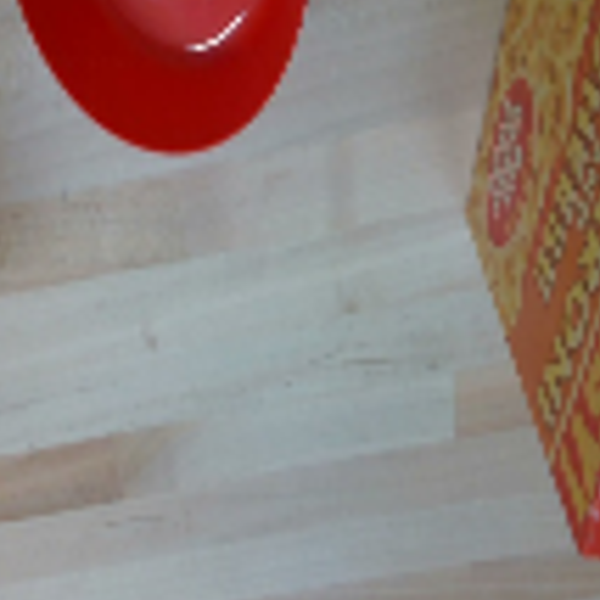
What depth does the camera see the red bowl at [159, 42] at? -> 29.1cm.
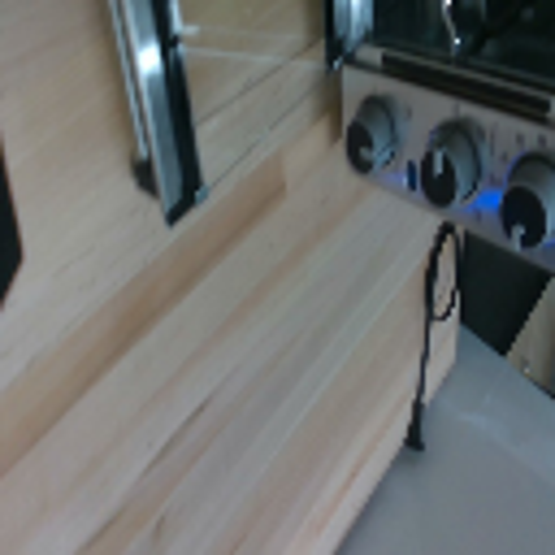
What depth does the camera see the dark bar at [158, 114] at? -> 29.4cm.
